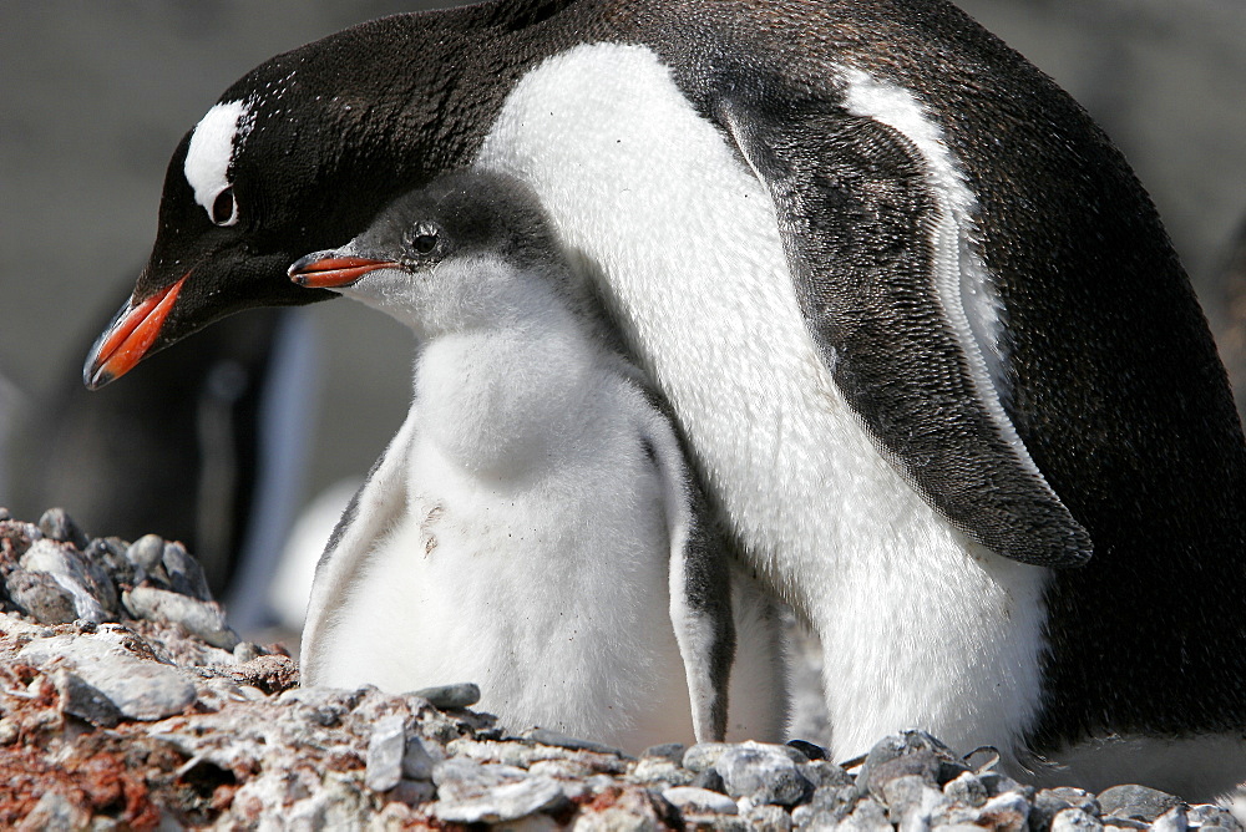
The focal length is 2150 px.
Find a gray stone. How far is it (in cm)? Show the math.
Position in the image: (118, 675)
Edge pixels: (31, 642), (190, 704)
Size in pixels = sqrt((190 - 31)^2 + (704 - 642)^2) = 171 px
Real size: about 6.1 cm
Depth = focal length * real size / size in pixels = 2150 * 6.1 / 171 = 76.7 cm
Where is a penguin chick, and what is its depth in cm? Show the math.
Position in the image: (528, 502)
Edge pixels: (394, 203), (638, 746)
Size in pixels = sqrt((638 - 394)^2 + (746 - 203)^2) = 595 px
Real size: about 24.2 cm
Depth = focal length * real size / size in pixels = 2150 * 24.2 / 595 = 87.4 cm
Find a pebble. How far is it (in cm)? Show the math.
Position in the image: (182, 614)
Edge pixels: (123, 593), (241, 639)
Size in pixels = sqrt((241 - 123)^2 + (639 - 593)^2) = 127 px
Real size: about 6.2 cm
Depth = focal length * real size / size in pixels = 2150 * 6.2 / 127 = 105.0 cm
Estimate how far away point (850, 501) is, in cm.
83.8
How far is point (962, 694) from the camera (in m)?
0.829
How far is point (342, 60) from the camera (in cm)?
94.3
